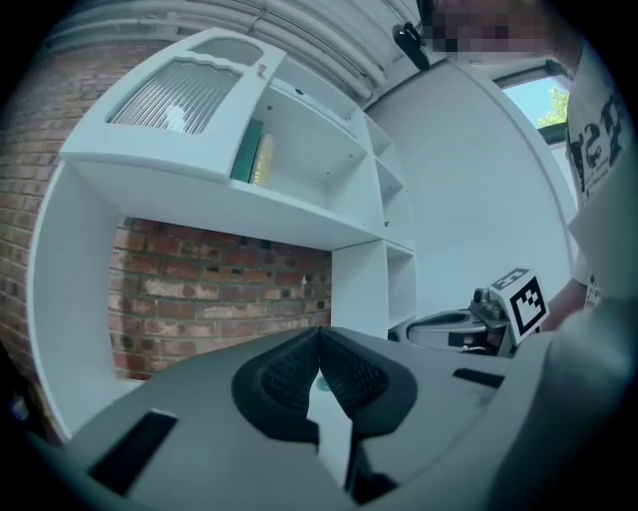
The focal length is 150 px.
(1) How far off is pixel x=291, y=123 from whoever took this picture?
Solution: 37.8 centimetres.
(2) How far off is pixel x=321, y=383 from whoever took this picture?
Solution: 44.6 centimetres.
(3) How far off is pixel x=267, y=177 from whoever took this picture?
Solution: 34.1 centimetres.
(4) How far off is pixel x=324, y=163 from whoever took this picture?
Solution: 56.0 centimetres.
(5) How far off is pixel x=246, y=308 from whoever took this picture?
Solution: 47.4 centimetres.
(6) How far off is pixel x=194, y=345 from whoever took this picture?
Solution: 35.0 centimetres.
